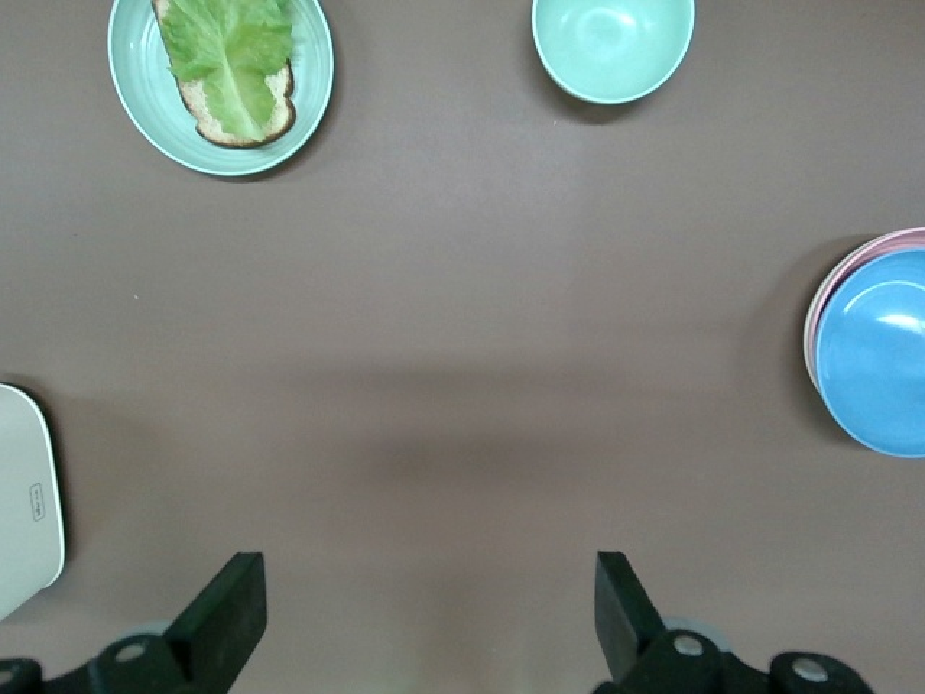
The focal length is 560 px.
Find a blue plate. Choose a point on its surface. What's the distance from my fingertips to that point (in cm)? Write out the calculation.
Where the fingertips would meet: pixel (431, 565), depth ≈ 16.4 cm
Blue plate: pixel (882, 369), depth ≈ 55.4 cm
Forward = object depth − fingertip depth = 55.4 − 16.4 = 39.0 cm
Right of the fingertips ≈ 42.5 cm
Down from the fingertips ≈ -4.6 cm
Total distance = √(forward² + right² + down²) = √(39.0² + 42.5² + (-4.6)²) = 57.9 cm
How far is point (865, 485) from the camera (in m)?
0.59
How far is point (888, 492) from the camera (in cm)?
59.0
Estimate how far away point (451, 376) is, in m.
0.57
